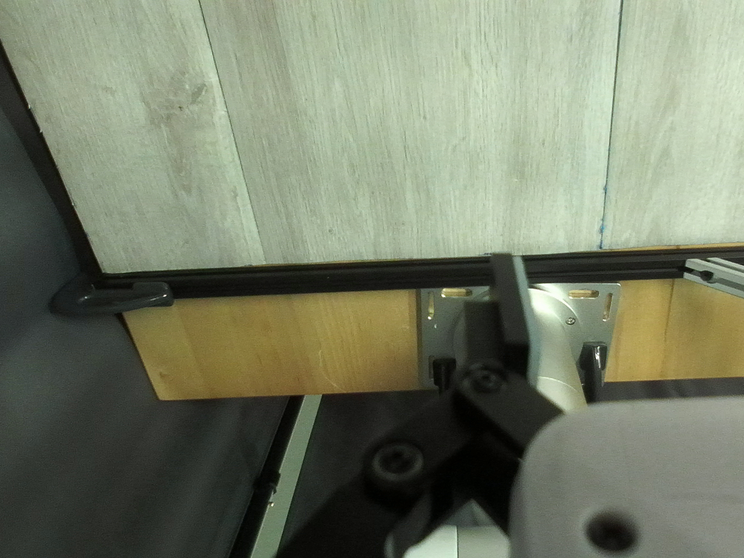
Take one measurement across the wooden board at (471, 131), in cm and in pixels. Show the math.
Real span ≈ 30.4 cm
Endpoints: (234, 131), (608, 131)
Span in pixels = 608 − 234 = 374 px
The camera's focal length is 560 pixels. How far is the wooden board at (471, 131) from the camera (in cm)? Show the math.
Depth = focal length × real span / span in pixels = 560 × 30.4 / 374 = 45.5 cm
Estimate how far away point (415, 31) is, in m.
0.42
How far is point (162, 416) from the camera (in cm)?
60.2
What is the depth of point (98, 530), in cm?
49.1
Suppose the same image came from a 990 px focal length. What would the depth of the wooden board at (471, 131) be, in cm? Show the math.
Depth = focal length × real span / span in pixels = 990 × 30.4 / 374 = 80.5 cm
